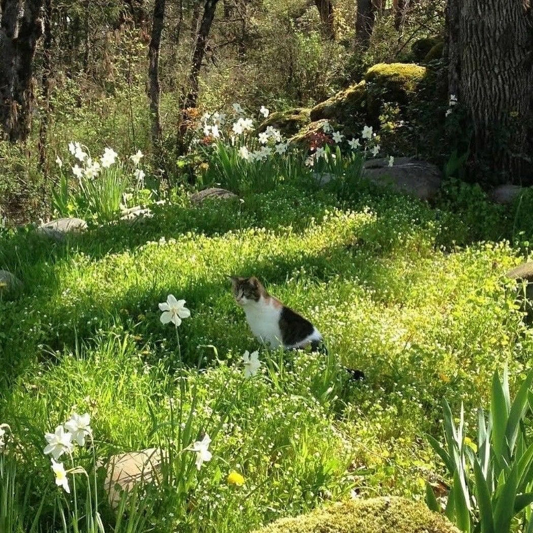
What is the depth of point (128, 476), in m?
2.63
